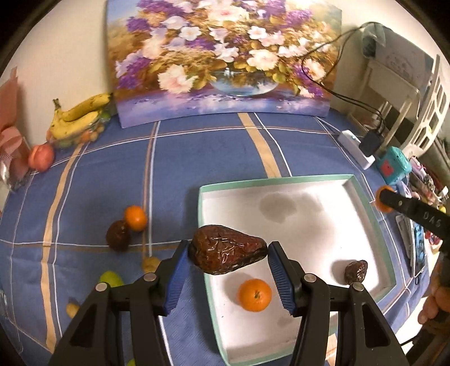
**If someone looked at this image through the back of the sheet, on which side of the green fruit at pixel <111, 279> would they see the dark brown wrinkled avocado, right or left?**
left

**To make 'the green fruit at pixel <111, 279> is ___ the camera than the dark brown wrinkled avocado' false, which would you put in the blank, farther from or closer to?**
closer to

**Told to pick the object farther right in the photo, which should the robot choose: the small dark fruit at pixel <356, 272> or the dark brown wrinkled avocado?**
the small dark fruit

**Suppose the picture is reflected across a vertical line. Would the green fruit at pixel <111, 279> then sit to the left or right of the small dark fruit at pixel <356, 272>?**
right

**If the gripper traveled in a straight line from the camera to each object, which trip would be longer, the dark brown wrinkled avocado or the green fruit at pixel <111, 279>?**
the green fruit

